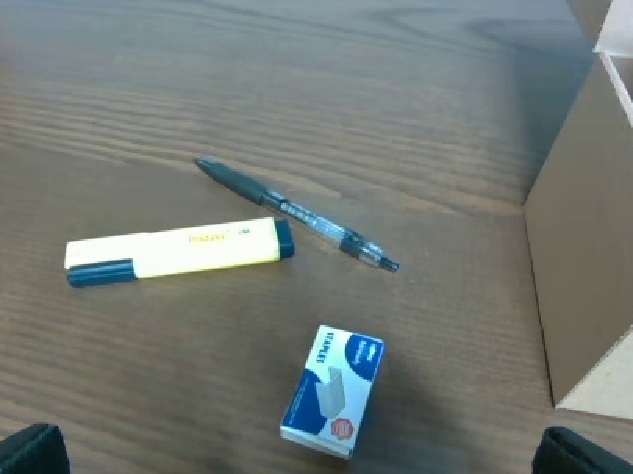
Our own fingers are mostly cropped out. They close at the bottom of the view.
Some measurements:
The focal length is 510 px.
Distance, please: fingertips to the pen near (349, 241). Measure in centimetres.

19.3 centimetres

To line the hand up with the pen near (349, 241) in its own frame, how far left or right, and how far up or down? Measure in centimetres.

3.0 centimetres right, 3.5 centimetres down

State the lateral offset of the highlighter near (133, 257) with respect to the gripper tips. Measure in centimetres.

8.2 centimetres left

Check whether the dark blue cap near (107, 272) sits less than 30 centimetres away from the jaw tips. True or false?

True

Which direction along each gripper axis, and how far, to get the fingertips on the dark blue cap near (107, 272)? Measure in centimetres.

9.5 centimetres left, 4.0 centimetres down, 16.0 centimetres forward

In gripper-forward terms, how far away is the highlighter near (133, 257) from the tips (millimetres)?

164 millimetres

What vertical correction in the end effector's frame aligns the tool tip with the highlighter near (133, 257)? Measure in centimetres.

3.3 centimetres down

